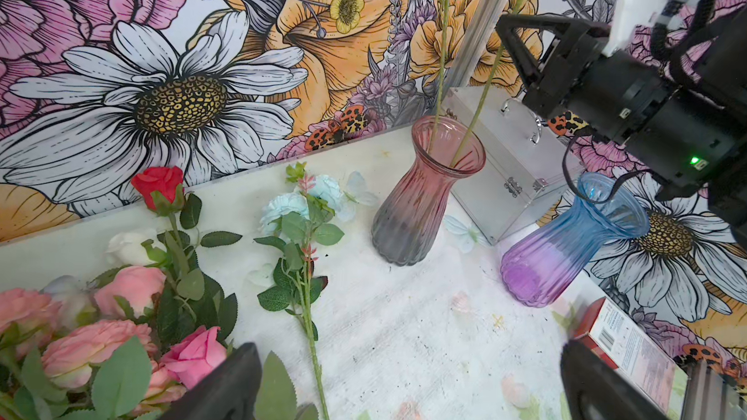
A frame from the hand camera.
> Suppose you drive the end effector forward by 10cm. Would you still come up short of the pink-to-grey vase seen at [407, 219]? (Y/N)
Y.
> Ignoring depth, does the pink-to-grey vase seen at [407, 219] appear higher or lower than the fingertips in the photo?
Higher.
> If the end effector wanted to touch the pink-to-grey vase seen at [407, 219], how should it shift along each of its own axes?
Left by 1.0cm, down by 14.7cm and forward by 30.8cm.
